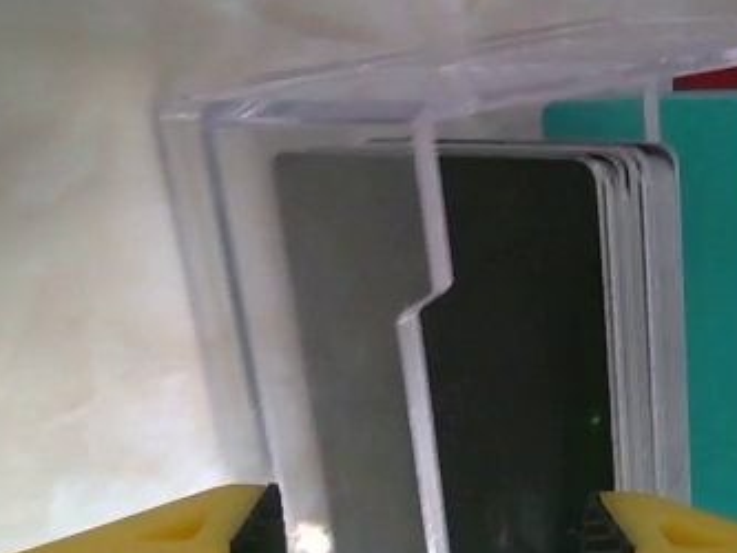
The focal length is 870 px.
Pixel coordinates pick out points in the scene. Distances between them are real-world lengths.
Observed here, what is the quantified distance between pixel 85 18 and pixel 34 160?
2.1cm

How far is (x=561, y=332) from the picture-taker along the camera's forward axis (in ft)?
0.37

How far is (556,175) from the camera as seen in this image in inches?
4.18

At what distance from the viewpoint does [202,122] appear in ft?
0.45

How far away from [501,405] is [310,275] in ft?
0.13

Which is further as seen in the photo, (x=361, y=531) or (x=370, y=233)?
(x=361, y=531)

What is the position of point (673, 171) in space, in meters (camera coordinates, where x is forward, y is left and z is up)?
(0.111, -0.040, 0.014)

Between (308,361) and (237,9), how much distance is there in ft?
0.20

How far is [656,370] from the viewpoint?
0.12 meters

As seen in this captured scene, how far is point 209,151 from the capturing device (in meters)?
0.14

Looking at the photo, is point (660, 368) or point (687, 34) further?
point (687, 34)

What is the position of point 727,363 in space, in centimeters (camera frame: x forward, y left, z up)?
(13.6, -5.7, -1.4)

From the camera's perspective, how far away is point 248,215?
14.4cm

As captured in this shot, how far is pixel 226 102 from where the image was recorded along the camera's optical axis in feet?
0.45

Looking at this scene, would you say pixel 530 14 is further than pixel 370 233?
Yes

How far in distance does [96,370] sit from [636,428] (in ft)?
0.26

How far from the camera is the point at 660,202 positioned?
11.0 centimetres

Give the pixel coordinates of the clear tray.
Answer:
[399,87]
